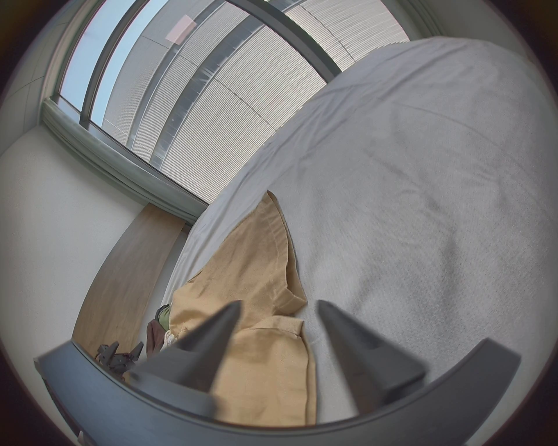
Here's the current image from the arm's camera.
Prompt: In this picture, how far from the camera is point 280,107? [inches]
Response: 32.9

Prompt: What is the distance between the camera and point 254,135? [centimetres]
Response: 94.8

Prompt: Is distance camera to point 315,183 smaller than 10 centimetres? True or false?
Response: False.

